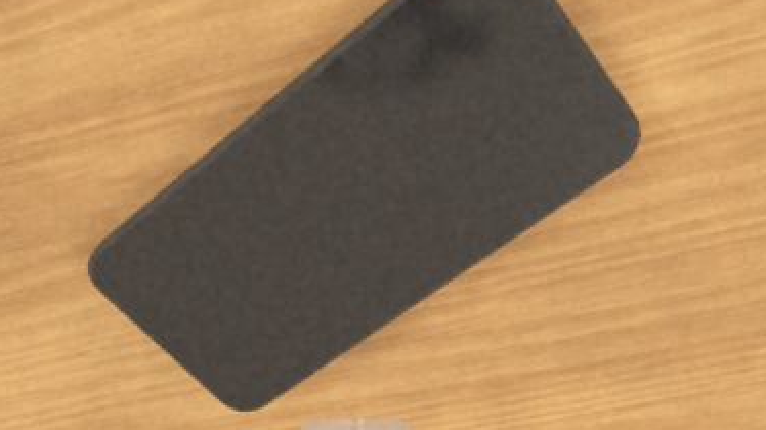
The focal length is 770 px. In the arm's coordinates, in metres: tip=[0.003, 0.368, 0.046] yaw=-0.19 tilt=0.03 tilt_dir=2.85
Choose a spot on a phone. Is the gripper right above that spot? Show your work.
Phone: at (371, 179)
Going straight down, the gripper lands at: (367, 177)
Gap right in the image: about 0.001 m
Gap up in the image: about -0.001 m
Image right, in the arm's axes = (cos(yaw), sin(yaw)) = (cos(-0.19), sin(-0.19)) = (0.982, -0.189)
Image up, in the arm's axes = (-sin(yaw), cos(yaw)) = (0.189, 0.982)
Move = gap right * image right + gap up * image up = 0.001 * (0.982, -0.189) + (-0.001) * (0.189, 0.982) = (0.001, -0.001) m
New position = tip + move = (0.003, 0.368) + (0.001, -0.001) = (0.004, 0.367) m
Length of the move = sqrt(0.001^2 + (-0.001)^2) = 0.001 m
Lined up (within 0.02 m)? 0.001 < 0.02, so yes
